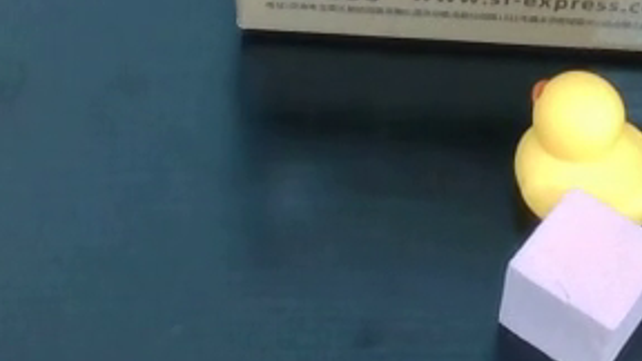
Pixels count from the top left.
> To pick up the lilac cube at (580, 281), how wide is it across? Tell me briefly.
The lilac cube at (580, 281) has a width of 4.1 cm.
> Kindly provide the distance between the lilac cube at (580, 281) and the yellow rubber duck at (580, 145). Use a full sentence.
The vector from the lilac cube at (580, 281) to the yellow rubber duck at (580, 145) has a length of 5.4 cm.
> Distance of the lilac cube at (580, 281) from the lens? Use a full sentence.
Along the camera's viewing axis, the lilac cube at (580, 281) is 40.0 cm out.
